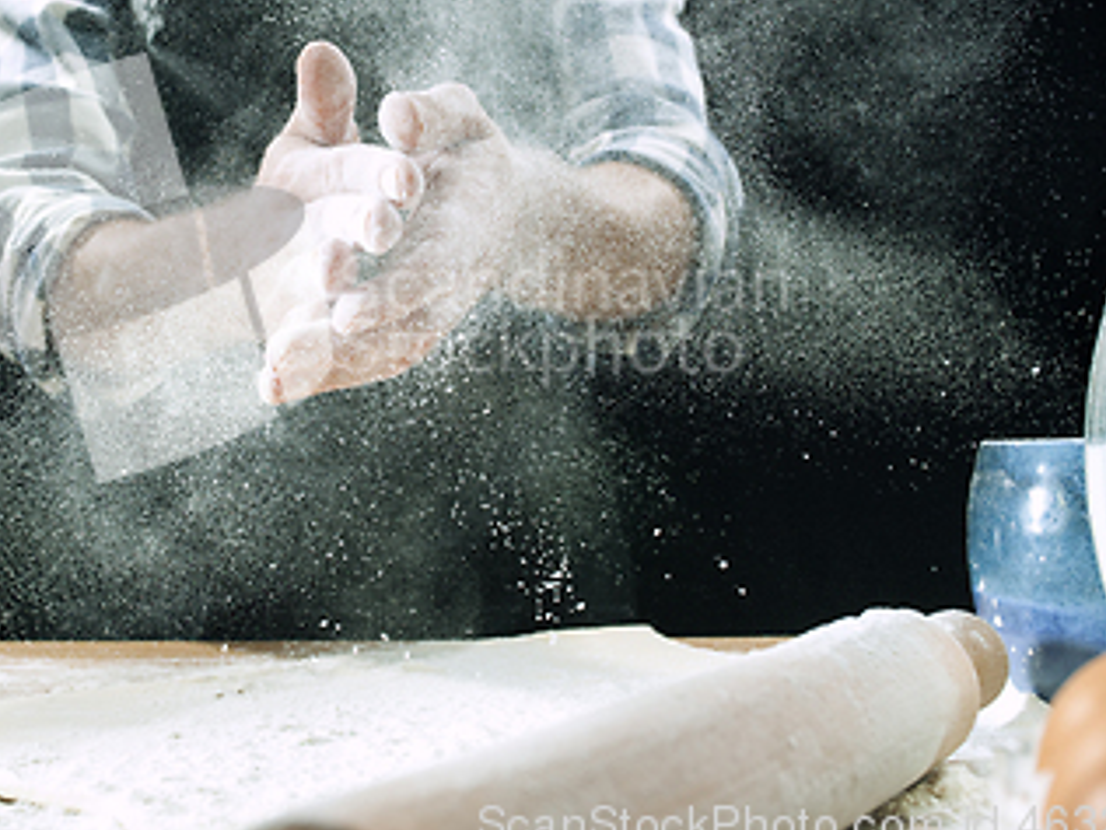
Q1. Give me the difference in range between the dark apron at pixel (x=425, y=439) and the blue container at pixel (x=1037, y=562), the first being farther. I need it in m. Answer in JSON.
A1. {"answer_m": 0.295}

Q2. Give me the range from the camera to the shirt sleeve at pixel (x=26, y=85). I need it in m. Answer in JSON.
A2. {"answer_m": 0.926}

Q3. How far does the camera sit from the spot at (x=477, y=271)? I need it in m. Answer in JSON.
A3. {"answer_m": 0.907}

Q4. From where this photo was taken, how far away is the spot at (x=775, y=218)? I need it in m. Answer in JSON.
A4. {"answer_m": 0.926}

Q5. What's the depth of the spot at (x=509, y=436) in this frame? I need it in m. Answer in JSON.
A5. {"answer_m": 0.914}

